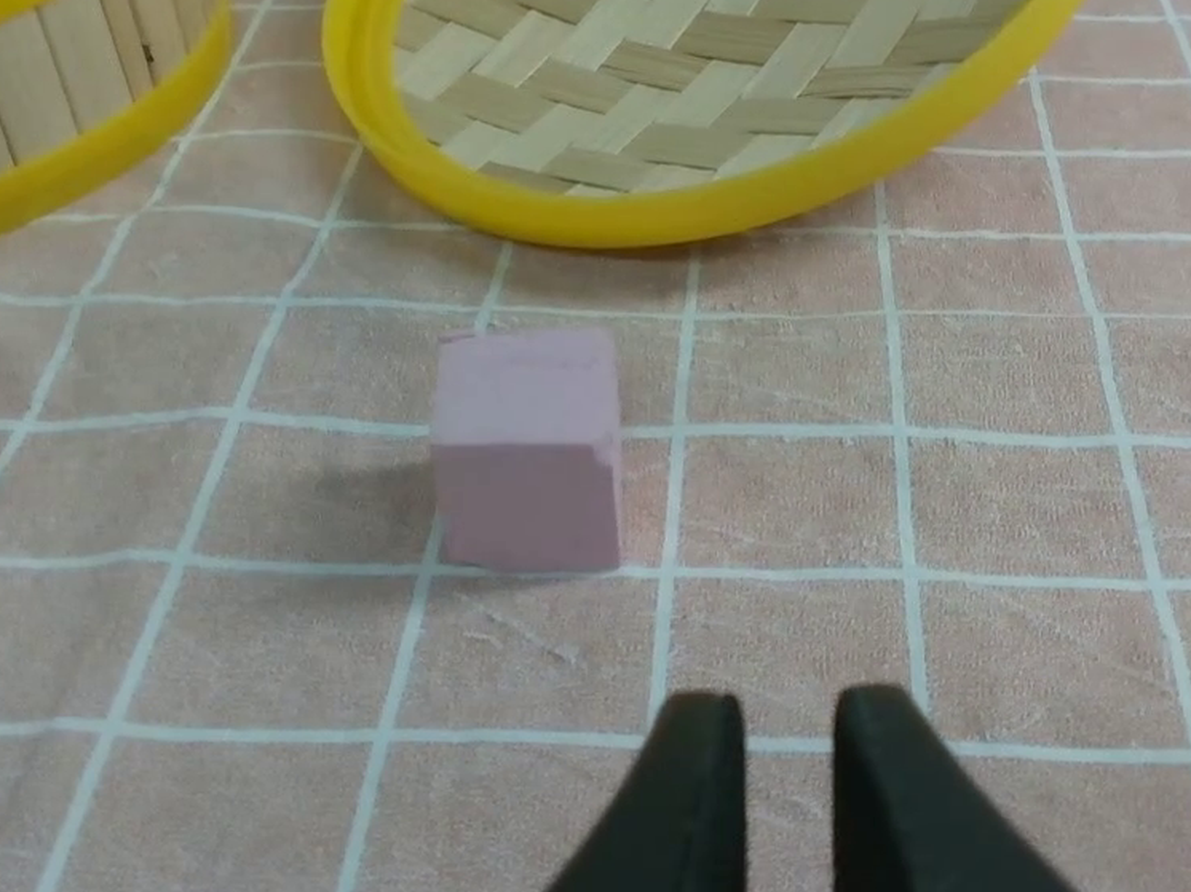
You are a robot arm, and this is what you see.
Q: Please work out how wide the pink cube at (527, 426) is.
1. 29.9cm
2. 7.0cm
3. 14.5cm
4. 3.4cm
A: 4
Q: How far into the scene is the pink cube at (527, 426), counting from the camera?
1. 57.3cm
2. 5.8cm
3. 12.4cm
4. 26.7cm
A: 4
